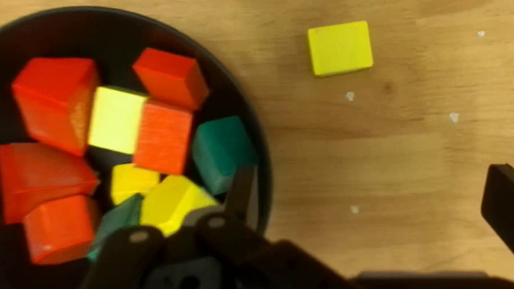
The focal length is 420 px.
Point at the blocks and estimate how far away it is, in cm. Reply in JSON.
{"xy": [164, 137], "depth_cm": 23.1}
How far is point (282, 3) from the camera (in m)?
0.28
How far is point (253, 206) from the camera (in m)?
0.14
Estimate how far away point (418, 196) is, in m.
0.29
